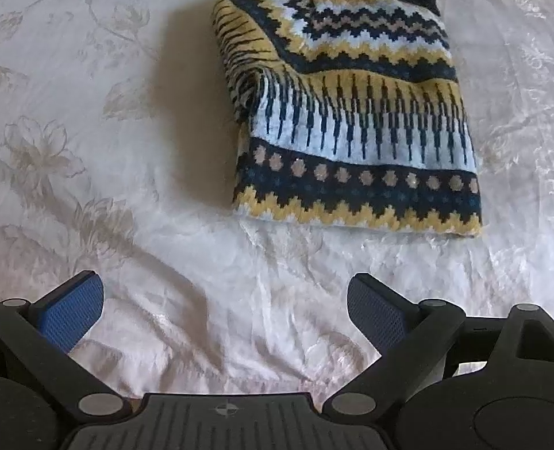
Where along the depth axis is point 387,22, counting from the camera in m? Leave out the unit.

0.333

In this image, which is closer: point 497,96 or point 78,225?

point 78,225

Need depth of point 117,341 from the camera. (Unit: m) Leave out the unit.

0.265

